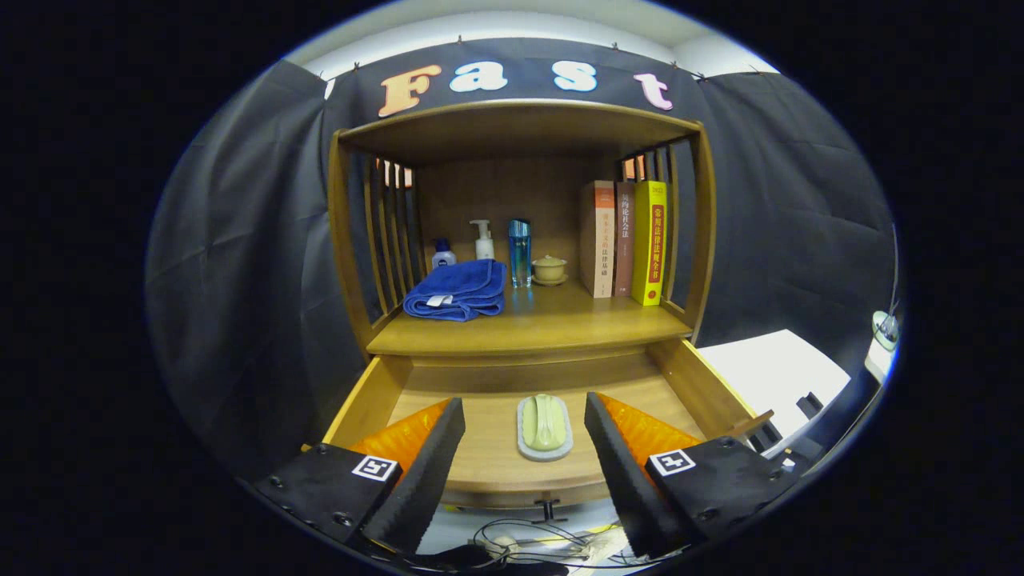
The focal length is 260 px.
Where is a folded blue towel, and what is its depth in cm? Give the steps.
Pixel: (458, 292)
Endpoints: (410, 290), (504, 290)
Size in pixels = 504 - 410 = 94 px
Actual size ≈ 18.2 cm
Distance = focal length × actual size / size in pixels = 260 × 18.2 / 94 = 50.3 cm
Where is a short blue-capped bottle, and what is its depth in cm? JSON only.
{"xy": [442, 254], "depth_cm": 62.7}
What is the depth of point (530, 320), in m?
0.454
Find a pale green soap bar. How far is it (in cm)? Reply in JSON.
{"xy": [543, 422], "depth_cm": 33.7}
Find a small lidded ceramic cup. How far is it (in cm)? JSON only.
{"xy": [550, 270], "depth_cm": 61.2}
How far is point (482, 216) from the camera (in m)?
0.636
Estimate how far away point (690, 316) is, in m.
0.376
